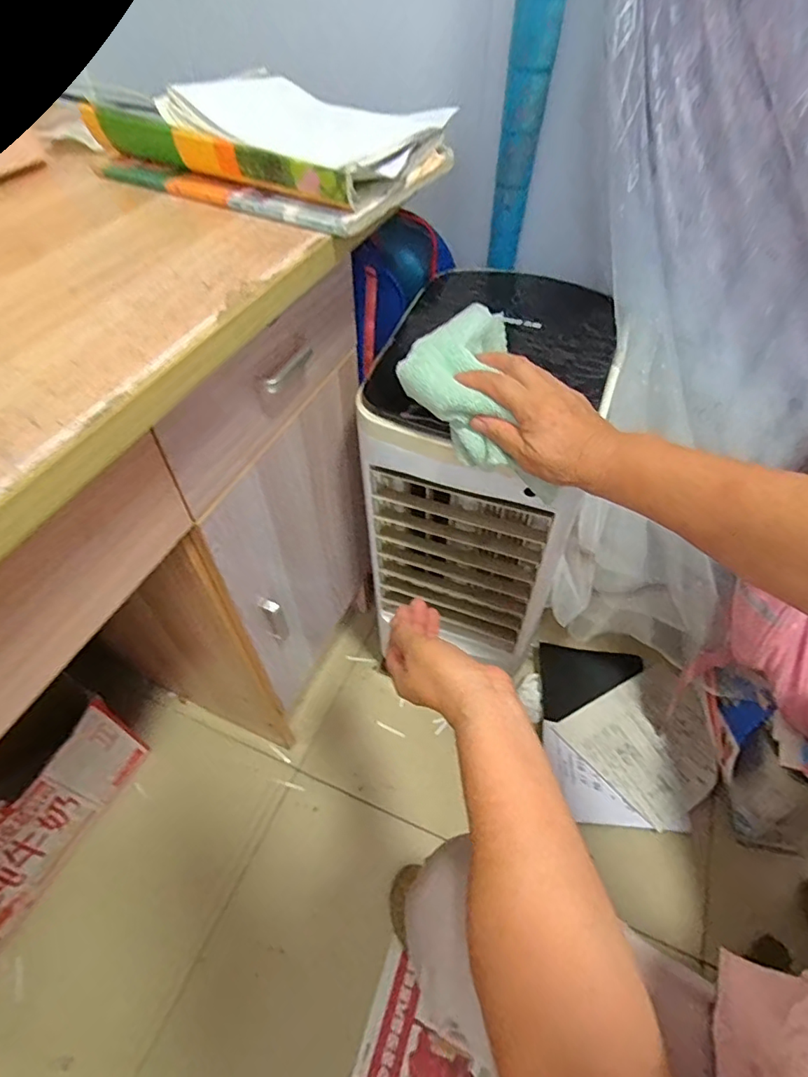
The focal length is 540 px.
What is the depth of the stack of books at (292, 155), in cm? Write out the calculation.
Edges: (87, 100), (450, 165)
Real span ≈ 32.4 cm
Span in the image = √((450 − 87)² + (165 − 100)²) = 369 px
Distance from the camera = focal length × real span ÷ span in the image = 540 × 32.4 ÷ 369 = 47.4 cm
